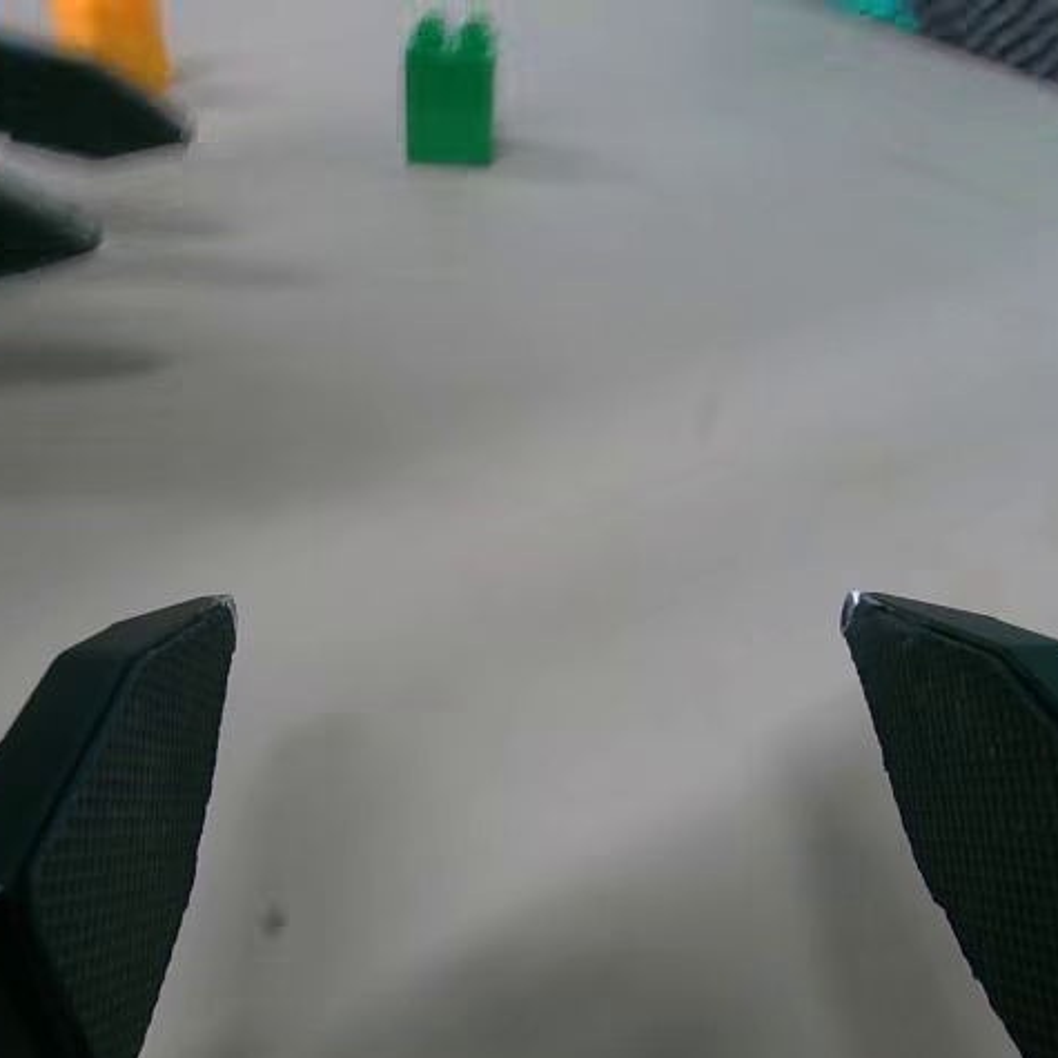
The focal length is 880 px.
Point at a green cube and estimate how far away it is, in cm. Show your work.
Location: (451, 67)
Opposite edges: (406, 89), (493, 89)
Size in the image = 493 - 406 = 87 px
Real size: about 2.8 cm
Distance = focal length * real size / size in the image = 880 * 2.8 / 87 = 28.3 cm
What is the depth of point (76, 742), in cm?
6.5
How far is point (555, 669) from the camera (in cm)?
14.6
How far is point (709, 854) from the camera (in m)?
0.121
